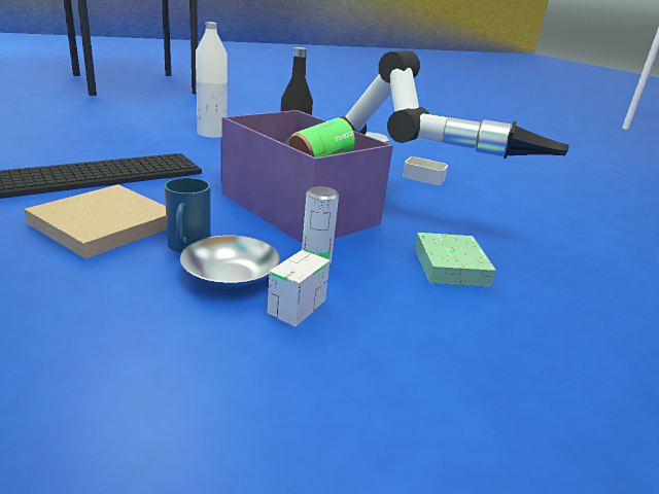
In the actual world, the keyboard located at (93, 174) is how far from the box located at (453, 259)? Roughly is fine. Roughly 0.80 m
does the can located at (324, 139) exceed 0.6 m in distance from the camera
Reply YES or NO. YES
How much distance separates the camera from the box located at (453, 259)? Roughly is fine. Roughly 0.87 m
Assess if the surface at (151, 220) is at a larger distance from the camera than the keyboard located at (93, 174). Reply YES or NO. NO
